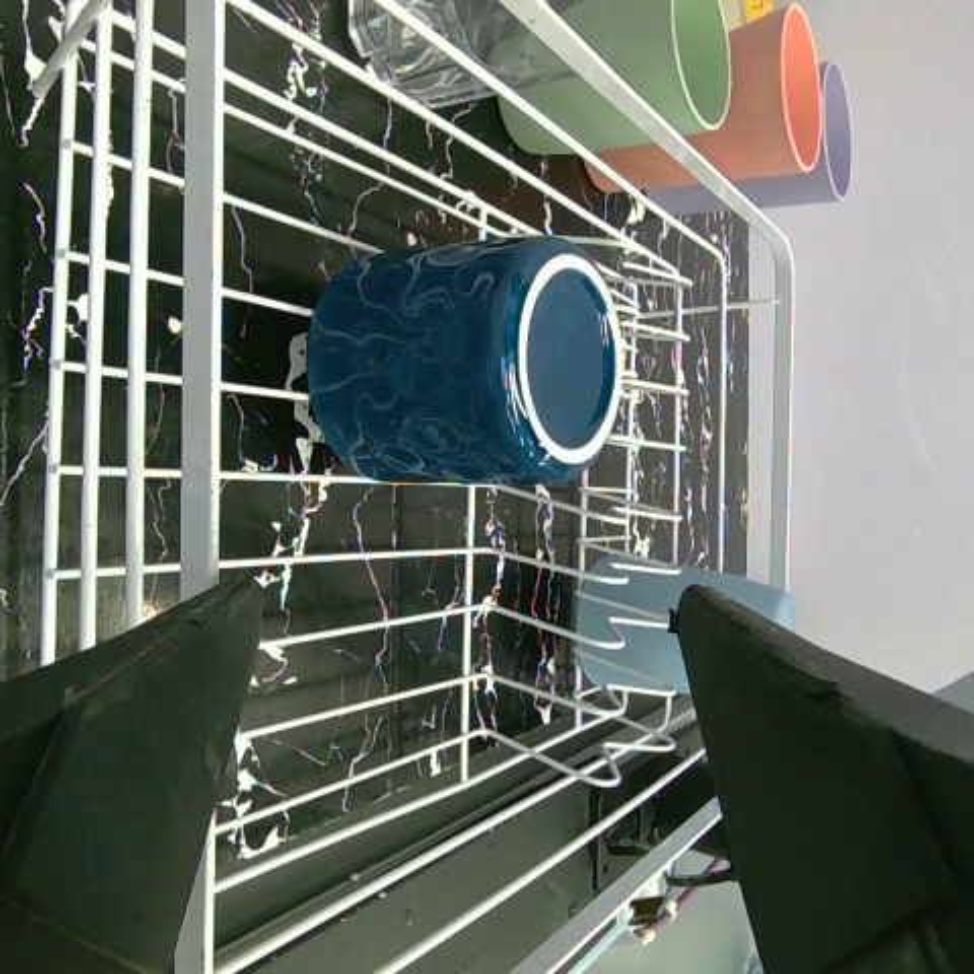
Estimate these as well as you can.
To reach the rack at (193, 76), the hand has to go left.
Distance from the fingertips to the blue cup at (463, 360): twelve centimetres.
Measured along the approach axis, the fingertips are short of the rack by seven centimetres.
